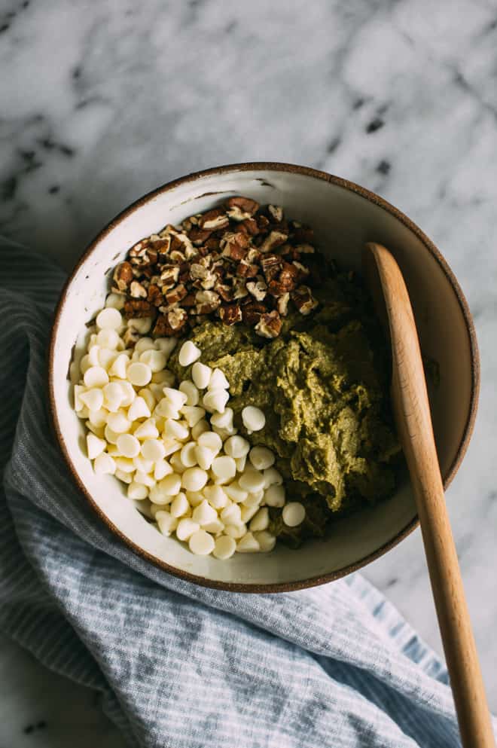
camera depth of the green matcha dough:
0.528 m
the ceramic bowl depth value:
0.567 m
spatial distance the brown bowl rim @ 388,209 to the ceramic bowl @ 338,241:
0.046 m
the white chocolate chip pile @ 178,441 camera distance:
0.552 m
